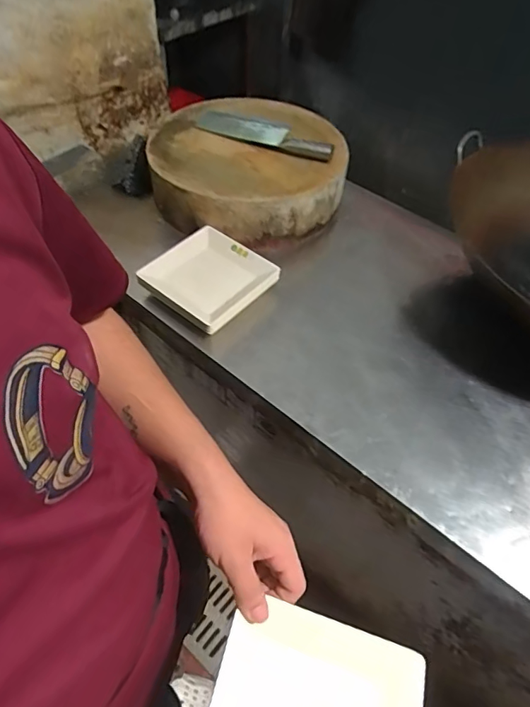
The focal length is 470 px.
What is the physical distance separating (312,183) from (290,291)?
0.217 metres

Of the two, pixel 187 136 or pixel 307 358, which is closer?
pixel 307 358

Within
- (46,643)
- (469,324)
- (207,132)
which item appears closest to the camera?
(46,643)

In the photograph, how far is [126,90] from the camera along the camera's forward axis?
114.2 cm

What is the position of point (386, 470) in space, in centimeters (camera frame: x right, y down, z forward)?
(17.6, 16.9, 67.9)

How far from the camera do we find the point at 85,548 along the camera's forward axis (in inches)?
11.34

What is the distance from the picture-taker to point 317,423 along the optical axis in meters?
0.720

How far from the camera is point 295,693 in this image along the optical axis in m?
0.405

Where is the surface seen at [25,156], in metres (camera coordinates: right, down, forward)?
(-0.133, -0.110, 0.262)

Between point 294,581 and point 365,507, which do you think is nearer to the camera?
point 294,581

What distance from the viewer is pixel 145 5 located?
1.083 metres

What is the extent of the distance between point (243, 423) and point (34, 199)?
691mm

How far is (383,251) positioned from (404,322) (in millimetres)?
222

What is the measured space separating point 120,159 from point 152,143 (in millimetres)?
142

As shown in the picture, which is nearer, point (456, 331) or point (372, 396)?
point (372, 396)

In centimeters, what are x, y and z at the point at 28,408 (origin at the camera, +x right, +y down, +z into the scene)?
(-11.7, 2.7, 23.4)

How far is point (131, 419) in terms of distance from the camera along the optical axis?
43.5 centimetres

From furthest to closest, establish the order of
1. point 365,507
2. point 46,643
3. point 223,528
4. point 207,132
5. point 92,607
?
point 207,132 > point 365,507 > point 223,528 > point 92,607 > point 46,643

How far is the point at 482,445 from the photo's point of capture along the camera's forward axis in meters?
0.709

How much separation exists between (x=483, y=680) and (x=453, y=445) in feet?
1.687

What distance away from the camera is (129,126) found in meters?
1.209

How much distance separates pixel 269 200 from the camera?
0.886 m

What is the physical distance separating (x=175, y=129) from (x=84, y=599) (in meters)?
1.011
